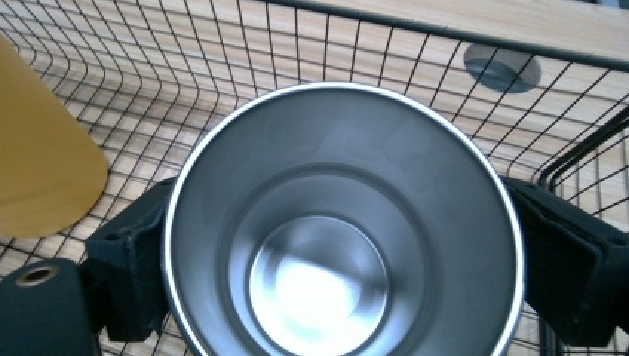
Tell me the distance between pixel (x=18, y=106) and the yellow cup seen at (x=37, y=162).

About 2.3 centimetres.

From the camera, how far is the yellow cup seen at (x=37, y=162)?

Looks like 12.2 centimetres.

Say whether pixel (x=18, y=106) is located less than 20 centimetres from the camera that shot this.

yes

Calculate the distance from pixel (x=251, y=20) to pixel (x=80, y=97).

Roughly 12.3 centimetres in a straight line.

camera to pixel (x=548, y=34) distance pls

I'd estimate 22.4 centimetres.

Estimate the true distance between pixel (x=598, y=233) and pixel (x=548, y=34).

22.4 centimetres or so.

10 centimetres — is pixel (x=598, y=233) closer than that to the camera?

yes

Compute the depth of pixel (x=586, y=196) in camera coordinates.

Depth: 17.0 centimetres.

